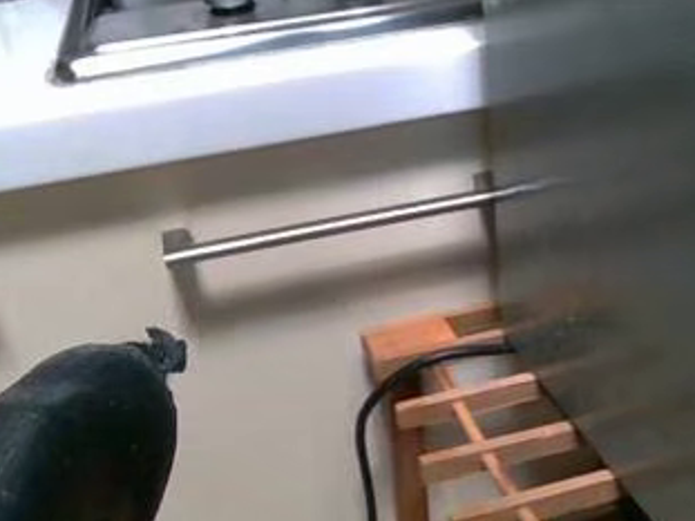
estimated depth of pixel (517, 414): 492 mm
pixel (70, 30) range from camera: 561 mm
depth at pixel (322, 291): 529 mm
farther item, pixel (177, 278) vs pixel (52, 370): Pixel (177, 278)
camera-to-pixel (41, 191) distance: 474 mm
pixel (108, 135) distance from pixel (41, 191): 48 mm
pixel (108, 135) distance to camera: 461 mm
